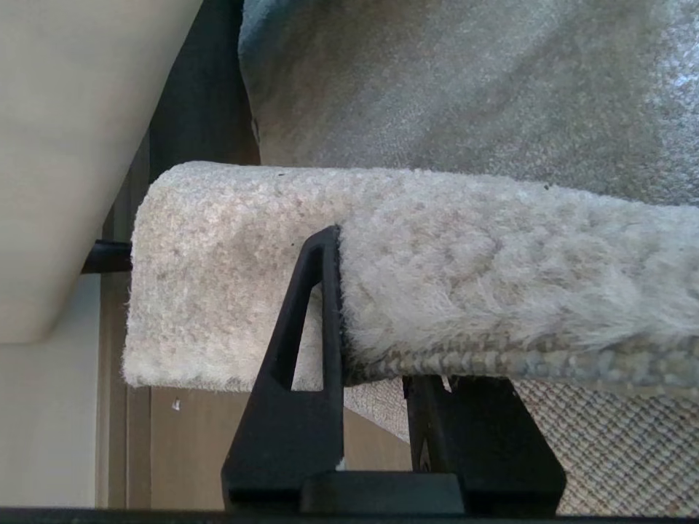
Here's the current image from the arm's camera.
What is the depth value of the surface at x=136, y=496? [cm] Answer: ~68.5 cm
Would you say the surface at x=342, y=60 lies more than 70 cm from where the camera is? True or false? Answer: false
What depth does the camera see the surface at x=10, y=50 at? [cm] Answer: ~21.5 cm
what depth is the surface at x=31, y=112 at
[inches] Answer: ~10.0 in
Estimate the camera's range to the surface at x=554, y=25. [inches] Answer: ~9.8 in
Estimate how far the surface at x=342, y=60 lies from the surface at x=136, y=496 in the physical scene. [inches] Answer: ~26.7 in
